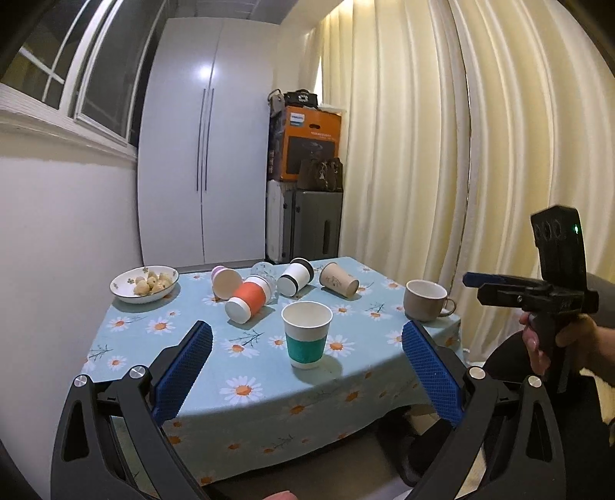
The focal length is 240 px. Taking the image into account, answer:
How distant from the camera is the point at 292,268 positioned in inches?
23.67

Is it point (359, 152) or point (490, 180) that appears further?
point (359, 152)

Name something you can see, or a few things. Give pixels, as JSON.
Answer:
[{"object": "daisy-print table", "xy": [200, 369]}]

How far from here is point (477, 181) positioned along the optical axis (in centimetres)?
79.1

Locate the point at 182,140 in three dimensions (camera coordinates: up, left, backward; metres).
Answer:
(0.840, 0.910, -1.388)

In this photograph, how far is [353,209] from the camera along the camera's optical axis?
1511 millimetres

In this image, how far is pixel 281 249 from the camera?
5.745 feet

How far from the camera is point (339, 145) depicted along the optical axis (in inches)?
63.07

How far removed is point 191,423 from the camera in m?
0.23

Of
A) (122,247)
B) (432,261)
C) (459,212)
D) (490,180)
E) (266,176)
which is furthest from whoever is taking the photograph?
(266,176)

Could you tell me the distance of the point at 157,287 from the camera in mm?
495

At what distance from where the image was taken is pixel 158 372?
0.217 ft

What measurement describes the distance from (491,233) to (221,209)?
1.71m

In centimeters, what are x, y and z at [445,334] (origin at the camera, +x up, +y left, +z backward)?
(-17.7, -31.3, -46.0)

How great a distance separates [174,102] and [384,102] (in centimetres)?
144.7

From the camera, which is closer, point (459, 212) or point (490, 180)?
point (490, 180)

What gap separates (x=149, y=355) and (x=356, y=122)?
1.59 m

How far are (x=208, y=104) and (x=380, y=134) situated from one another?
48.86 inches
